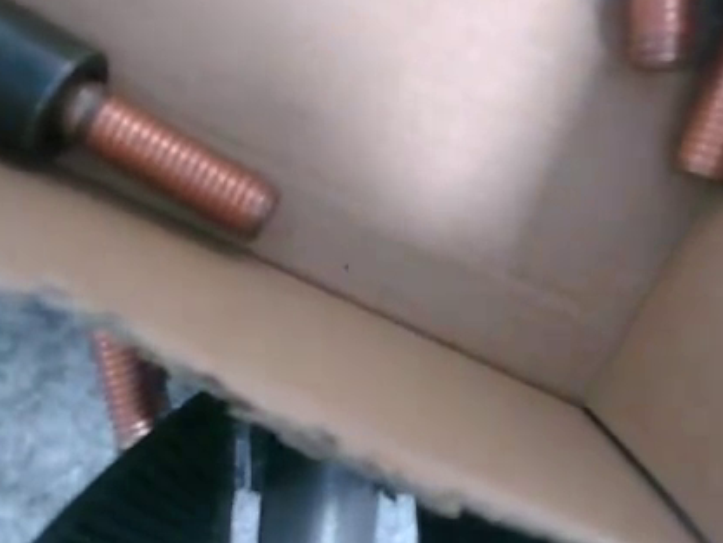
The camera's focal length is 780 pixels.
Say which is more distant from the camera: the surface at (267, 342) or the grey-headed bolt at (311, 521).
The grey-headed bolt at (311, 521) is deeper.

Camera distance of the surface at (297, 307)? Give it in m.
0.119 m, roughly.

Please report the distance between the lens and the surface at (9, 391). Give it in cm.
About 14.0 cm from the camera.

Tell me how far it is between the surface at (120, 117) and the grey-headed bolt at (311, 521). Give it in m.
roughly 0.073 m

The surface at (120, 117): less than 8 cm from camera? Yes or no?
no

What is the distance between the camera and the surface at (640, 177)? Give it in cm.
12.9 cm or so.

